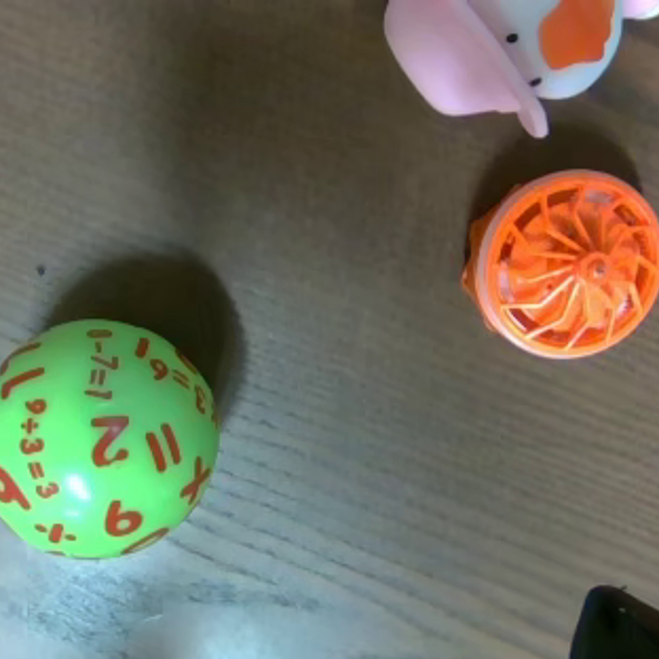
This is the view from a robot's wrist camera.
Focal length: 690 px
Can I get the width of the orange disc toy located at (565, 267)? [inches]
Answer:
2 in
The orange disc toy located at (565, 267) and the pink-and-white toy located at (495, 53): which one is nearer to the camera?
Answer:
the pink-and-white toy
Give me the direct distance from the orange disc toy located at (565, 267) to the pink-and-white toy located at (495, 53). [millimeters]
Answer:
60 mm
